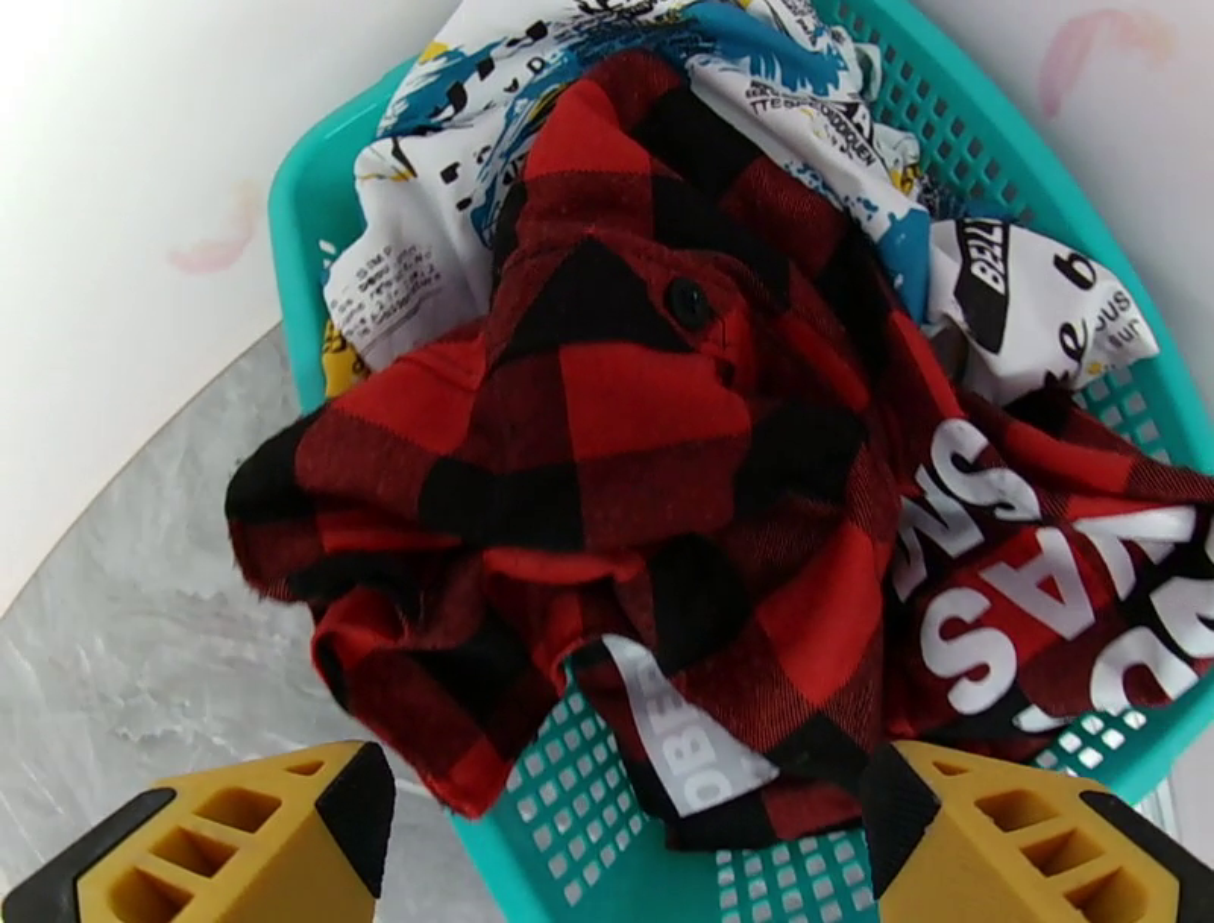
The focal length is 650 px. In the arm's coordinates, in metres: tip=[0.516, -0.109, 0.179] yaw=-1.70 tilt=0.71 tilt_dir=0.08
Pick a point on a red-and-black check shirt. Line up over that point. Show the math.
Red-and-black check shirt: at (654, 441)
Where the gripper would land: (686, 699)
Offset right in the image ≈ -0.001 m
Offset up in the image ≈ 0.060 m
Image right, in the arm's axes = (cos(yaw), sin(yaw)) = (cos(-1.70), sin(-1.70)) = (-0.129, -0.992)
Image up, in the arm's axes = (-sin(yaw), cos(yaw)) = (0.992, -0.129)
Move = offset right · image right + offset up · image up = -0.001 · (-0.129, -0.992) + 0.060 · (0.992, -0.129) = (0.060, -0.007) m
New position = tip + move = (0.516, -0.109) + (0.060, -0.007) = (0.576, -0.116) m
Distance to move = √(0.060² + (-0.007)²) = 0.060 m
Already lined up (within 0.02 m)? 0.060 ≥ 0.02, so no
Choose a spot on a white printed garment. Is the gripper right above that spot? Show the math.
White printed garment: at (431, 198)
Where the gripper would land: (686, 699)
Offset right in the image ≈ -0.081 m
Offset up in the image ≈ 0.162 m
Image right, in the arm's axes = (cos(yaw), sin(yaw)) = (cos(-1.70), sin(-1.70)) = (-0.129, -0.992)
Image up, in the arm's axes = (-sin(yaw), cos(yaw)) = (0.992, -0.129)
Move = offset right · image right + offset up · image up = -0.081 · (-0.129, -0.992) + 0.162 · (0.992, -0.129) = (0.171, 0.059) m
New position = tip + move = (0.516, -0.109) + (0.171, 0.059) = (0.687, -0.050) m
Distance to move = √(0.171² + 0.059²) = 0.181 m
Lined up (within 0.02 m)? 0.181 ≥ 0.02, so no
